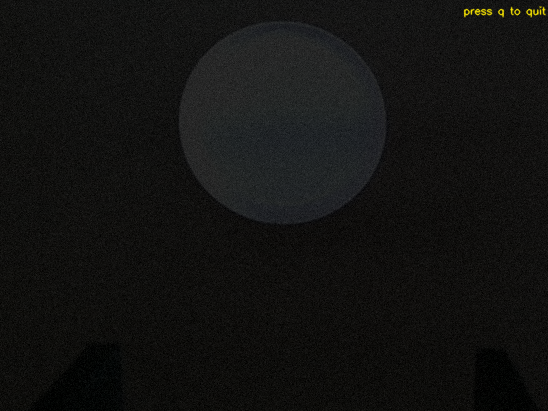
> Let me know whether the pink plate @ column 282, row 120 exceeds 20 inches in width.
No
